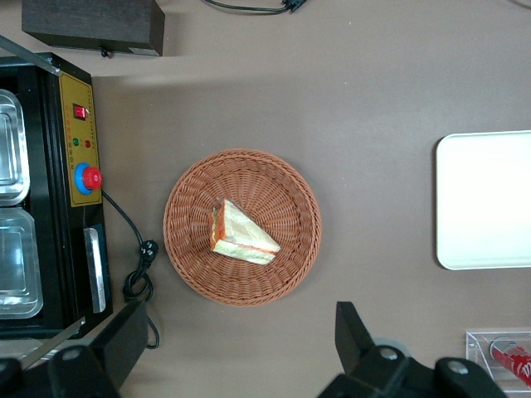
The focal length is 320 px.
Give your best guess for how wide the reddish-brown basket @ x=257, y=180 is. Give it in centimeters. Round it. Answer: 29
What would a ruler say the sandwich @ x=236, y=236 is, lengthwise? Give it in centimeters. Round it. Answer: 14
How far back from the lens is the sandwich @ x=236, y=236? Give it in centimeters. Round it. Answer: 53
